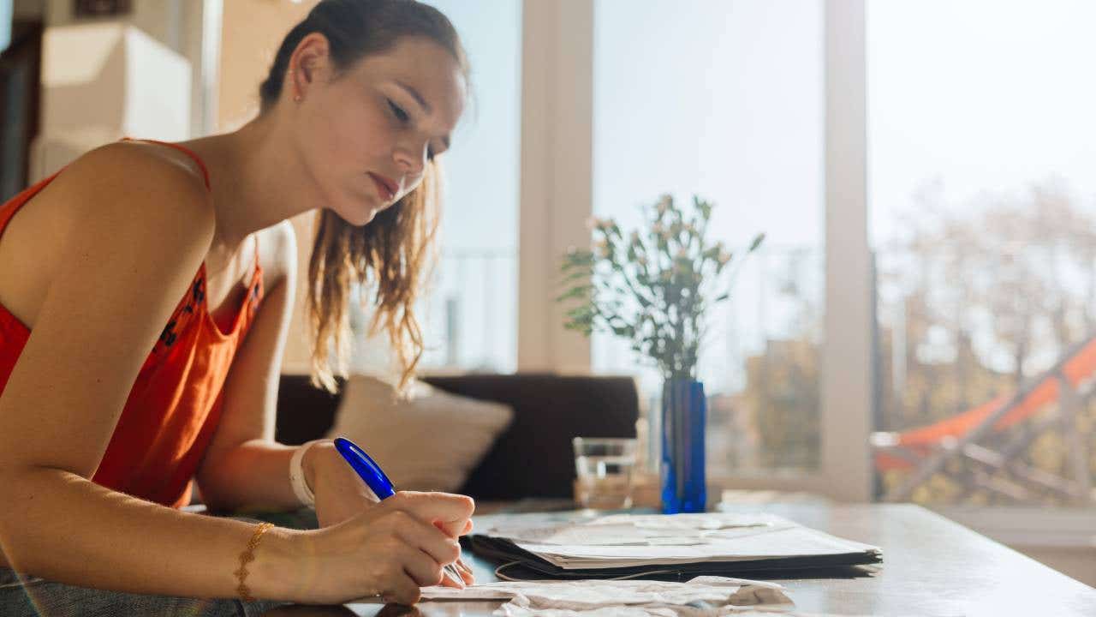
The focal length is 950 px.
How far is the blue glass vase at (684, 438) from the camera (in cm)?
136.0
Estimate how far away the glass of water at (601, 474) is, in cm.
145.9
